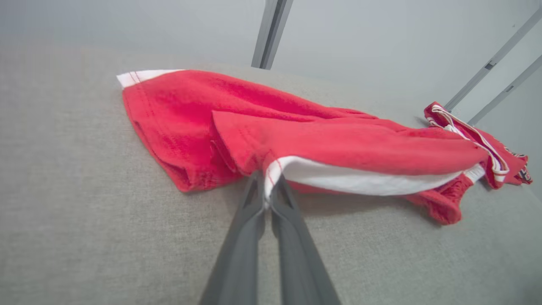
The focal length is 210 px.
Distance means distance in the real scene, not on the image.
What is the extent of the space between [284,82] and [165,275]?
293 millimetres

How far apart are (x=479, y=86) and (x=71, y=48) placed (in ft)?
4.511

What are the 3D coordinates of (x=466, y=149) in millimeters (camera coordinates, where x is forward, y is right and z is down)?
(177, 173, 3)

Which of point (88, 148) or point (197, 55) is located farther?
point (197, 55)

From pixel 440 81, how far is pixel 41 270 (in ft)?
3.969

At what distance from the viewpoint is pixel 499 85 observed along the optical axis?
0.838 meters

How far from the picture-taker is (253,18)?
0.540m

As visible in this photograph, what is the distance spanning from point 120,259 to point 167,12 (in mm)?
553

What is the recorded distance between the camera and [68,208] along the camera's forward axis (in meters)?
0.122

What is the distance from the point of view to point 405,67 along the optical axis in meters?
0.786

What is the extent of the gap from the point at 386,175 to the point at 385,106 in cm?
30.4

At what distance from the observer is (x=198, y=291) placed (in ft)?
0.377

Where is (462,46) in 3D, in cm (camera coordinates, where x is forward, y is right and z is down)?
(76.1, 73.8, -38.4)

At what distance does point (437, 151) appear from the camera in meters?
0.159

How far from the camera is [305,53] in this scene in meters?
0.660

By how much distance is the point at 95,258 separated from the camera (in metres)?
0.110

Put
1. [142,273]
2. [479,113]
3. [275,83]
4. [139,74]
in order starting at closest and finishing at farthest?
[142,273] < [139,74] < [275,83] < [479,113]

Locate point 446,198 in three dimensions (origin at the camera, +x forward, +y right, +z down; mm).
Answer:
(191, 166, 49)

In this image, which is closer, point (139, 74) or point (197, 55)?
point (139, 74)

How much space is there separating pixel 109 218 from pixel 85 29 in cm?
56.7

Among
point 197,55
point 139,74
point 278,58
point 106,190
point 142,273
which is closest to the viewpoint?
point 142,273

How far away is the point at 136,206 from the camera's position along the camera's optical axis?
0.438 ft

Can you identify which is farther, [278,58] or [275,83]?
[278,58]
